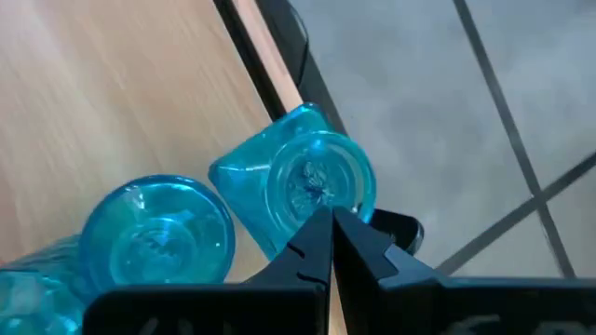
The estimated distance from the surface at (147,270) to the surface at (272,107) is 16.6 cm.
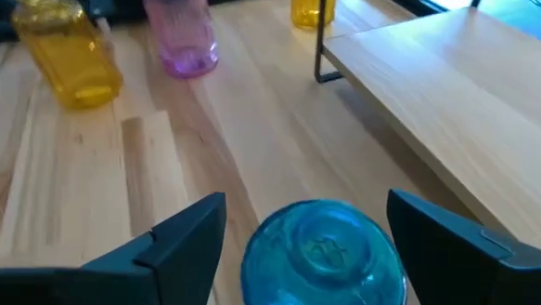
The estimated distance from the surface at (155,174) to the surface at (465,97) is 26.1 cm.
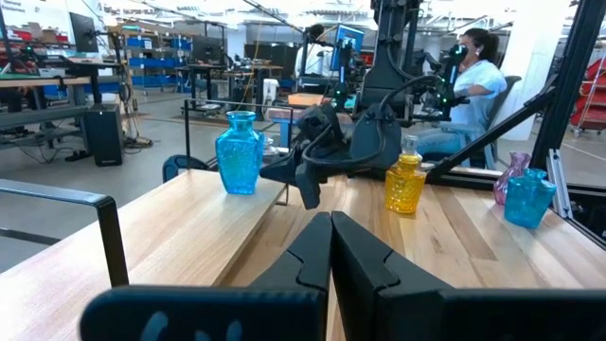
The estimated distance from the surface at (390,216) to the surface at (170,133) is 446.0 cm.
